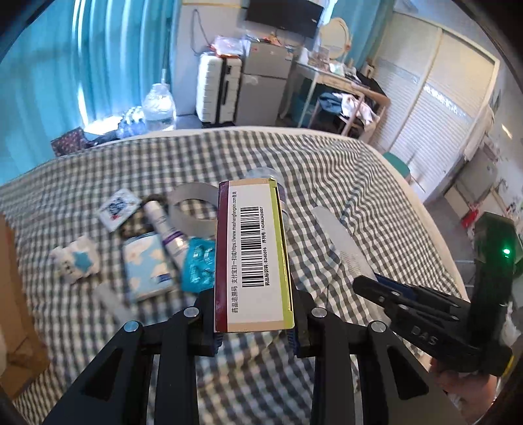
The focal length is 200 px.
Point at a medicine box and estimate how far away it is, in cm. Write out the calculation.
Location: (253, 255)
Opposite edges: (216, 257), (286, 254)
Span in pixels = √((286 - 216)² + (257 - 254)²) = 70 px
True span ≈ 3.0 cm
Depth = focal length × true span / span in pixels = 200 × 3.0 / 70 = 8.6 cm
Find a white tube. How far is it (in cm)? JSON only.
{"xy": [165, 229], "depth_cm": 23.9}
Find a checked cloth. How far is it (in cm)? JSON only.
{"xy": [327, 170], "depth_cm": 38.7}
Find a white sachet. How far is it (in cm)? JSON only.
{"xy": [118, 208], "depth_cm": 24.4}
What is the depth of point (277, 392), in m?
0.166
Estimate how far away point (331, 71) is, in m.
1.361
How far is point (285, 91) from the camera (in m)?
1.732
